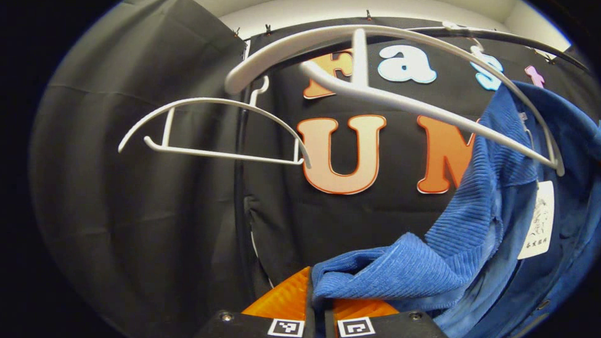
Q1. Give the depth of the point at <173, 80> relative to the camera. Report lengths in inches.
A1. about 19.9 inches

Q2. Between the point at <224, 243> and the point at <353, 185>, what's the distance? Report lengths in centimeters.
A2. about 56.8 centimeters

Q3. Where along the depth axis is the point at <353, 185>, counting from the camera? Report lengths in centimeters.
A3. about 66.5 centimeters

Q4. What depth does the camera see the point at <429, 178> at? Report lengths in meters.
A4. about 0.544 meters

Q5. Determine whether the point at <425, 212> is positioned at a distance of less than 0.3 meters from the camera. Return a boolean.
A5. false

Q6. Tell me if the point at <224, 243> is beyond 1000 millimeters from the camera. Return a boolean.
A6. false

